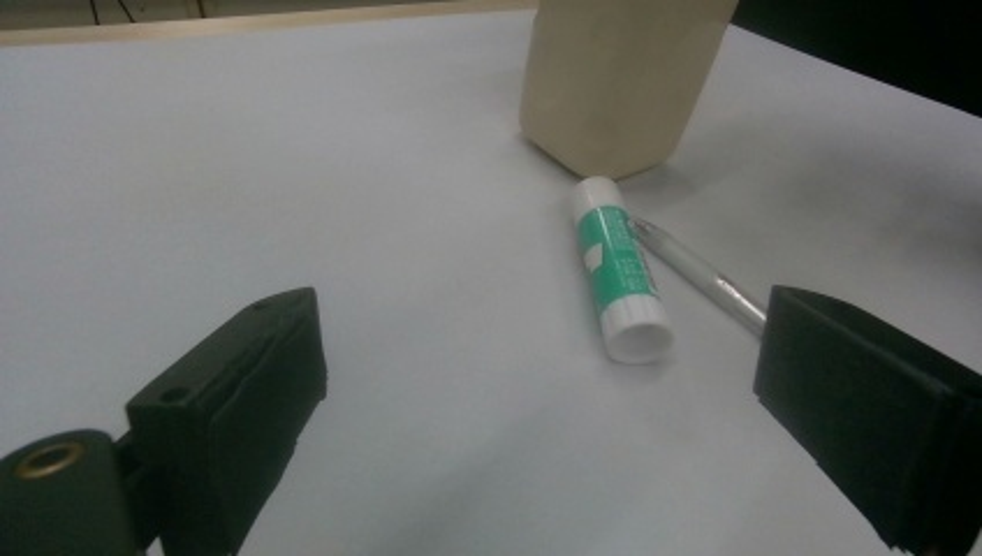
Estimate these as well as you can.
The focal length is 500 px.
Ignore everything else; how wide is the glue stick located at [635, 330], in cm?
2.2 centimeters
what is distance of the silver pen located at [686, 262] to the camera
[cm]
23.6 centimeters
Find the distance between the glue stick located at [635, 330] and the camera. [cm]
18.3 centimeters
